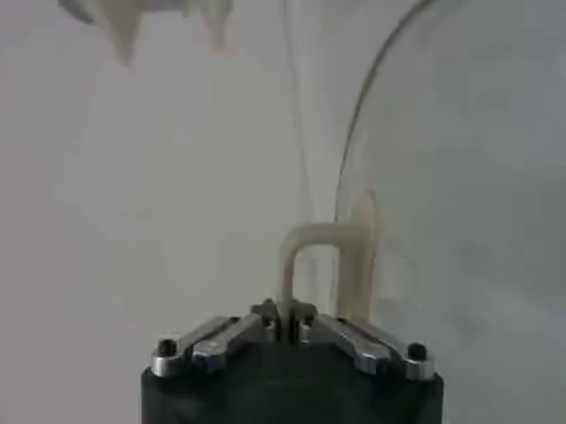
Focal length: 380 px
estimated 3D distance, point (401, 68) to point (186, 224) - 39 cm
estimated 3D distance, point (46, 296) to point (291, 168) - 42 cm
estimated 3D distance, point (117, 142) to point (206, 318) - 30 cm
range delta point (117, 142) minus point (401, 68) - 24 cm
